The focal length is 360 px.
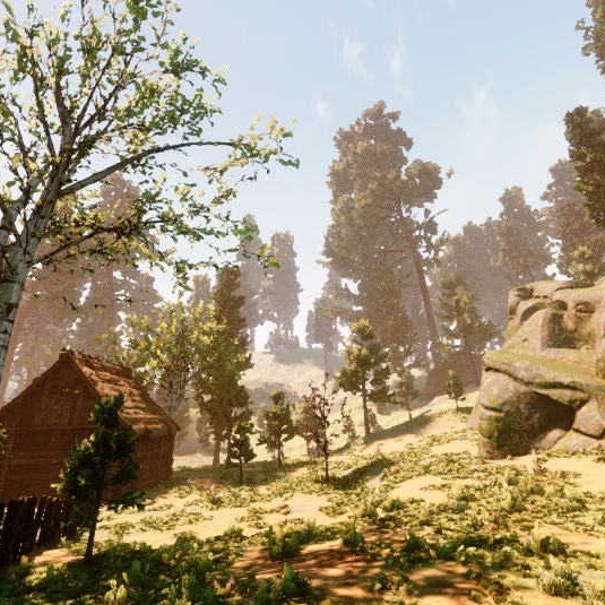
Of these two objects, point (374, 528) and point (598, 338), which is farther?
point (598, 338)

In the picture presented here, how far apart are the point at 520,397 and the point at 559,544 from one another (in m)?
11.9

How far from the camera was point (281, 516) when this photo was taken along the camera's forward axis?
1527 cm

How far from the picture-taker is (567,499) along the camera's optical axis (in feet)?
29.5

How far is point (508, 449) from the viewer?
16.9 meters

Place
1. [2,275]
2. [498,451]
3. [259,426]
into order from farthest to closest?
[259,426], [498,451], [2,275]

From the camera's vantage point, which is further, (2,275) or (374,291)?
(374,291)

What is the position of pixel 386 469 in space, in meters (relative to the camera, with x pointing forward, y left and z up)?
(18.34, -4.12, -8.15)

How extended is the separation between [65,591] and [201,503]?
12.3 metres

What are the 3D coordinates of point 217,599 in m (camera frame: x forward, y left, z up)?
(5.50, 1.22, -4.26)

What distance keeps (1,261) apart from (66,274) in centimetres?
6284

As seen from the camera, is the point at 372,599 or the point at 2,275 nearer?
the point at 372,599

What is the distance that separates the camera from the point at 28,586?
7.21 m

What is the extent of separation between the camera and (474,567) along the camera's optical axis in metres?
6.46

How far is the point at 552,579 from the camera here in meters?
5.36

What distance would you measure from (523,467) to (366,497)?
631 cm

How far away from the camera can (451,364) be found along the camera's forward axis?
194ft

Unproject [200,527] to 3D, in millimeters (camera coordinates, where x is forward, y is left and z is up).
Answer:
(14112, 3805, -8355)

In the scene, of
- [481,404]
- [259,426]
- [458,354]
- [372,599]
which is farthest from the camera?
[259,426]

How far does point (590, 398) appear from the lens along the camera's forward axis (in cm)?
1530

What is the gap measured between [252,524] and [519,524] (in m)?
9.23

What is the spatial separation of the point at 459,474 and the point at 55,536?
46.3 feet

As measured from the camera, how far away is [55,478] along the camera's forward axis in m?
20.0
